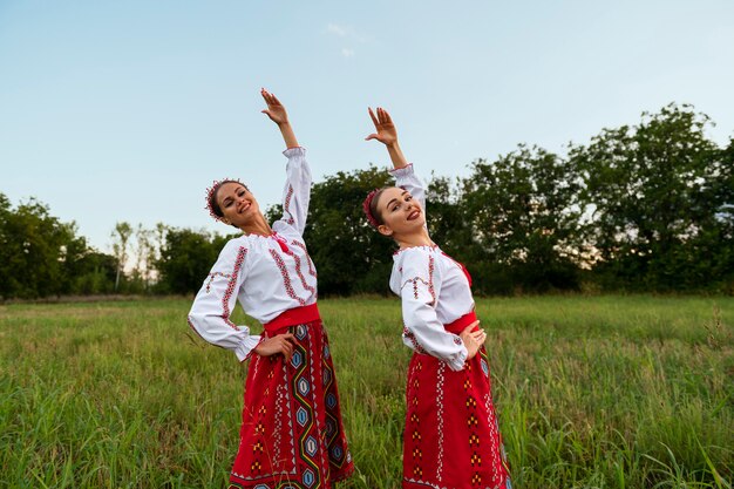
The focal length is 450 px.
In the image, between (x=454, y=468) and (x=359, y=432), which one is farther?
(x=359, y=432)

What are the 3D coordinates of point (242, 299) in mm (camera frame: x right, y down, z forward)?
(-670, 296, 2432)

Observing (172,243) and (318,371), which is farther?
(172,243)

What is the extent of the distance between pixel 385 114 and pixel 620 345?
5.16 metres

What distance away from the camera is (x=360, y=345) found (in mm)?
6293

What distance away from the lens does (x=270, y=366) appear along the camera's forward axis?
2.28m

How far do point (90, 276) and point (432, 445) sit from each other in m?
54.4

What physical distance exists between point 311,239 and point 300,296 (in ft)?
103

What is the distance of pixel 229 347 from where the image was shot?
7.04 ft

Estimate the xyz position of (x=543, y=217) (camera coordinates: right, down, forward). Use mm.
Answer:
(10591, -1619, 27188)

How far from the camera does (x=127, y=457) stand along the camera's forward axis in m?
2.76

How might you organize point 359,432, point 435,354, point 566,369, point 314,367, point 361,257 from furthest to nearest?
1. point 361,257
2. point 566,369
3. point 359,432
4. point 314,367
5. point 435,354

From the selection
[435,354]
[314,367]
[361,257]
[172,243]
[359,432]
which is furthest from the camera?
[172,243]

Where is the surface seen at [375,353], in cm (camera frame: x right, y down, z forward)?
(11, 134, 555)

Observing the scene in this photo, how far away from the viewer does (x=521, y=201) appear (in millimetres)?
28250

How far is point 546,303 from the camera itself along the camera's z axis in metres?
15.7

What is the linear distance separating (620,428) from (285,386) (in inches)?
95.5

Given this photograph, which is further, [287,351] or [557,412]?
[557,412]

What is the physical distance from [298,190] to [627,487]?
8.37ft

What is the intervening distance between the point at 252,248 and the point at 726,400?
3.63 m

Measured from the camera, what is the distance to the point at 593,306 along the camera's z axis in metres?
12.8

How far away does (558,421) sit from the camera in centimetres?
329

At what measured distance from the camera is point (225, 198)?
2520 millimetres
